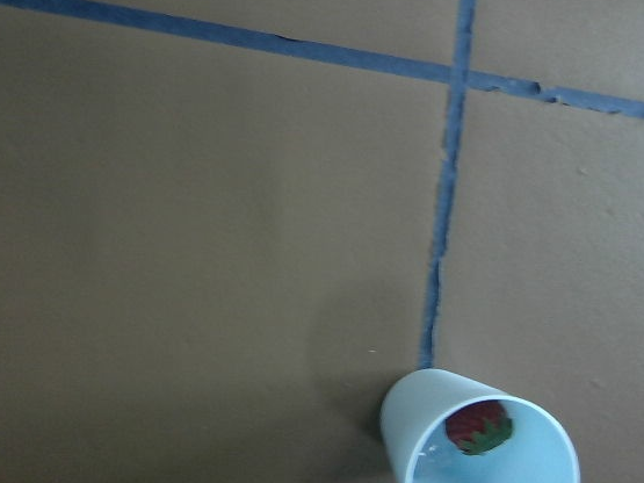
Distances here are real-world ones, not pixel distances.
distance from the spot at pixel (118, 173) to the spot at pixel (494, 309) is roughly 22.1 centimetres
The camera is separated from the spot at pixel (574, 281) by 31.6 centimetres.
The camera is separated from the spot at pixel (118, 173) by 28.4 centimetres.
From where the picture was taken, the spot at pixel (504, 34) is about 30.6 centimetres away.
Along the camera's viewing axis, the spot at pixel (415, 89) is 30.1 centimetres out.
